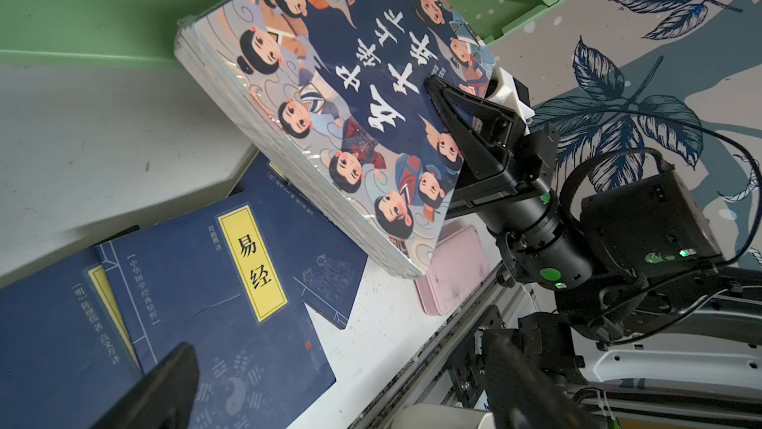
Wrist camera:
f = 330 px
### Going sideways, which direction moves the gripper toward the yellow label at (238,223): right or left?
left

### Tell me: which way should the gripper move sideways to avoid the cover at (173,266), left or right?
right

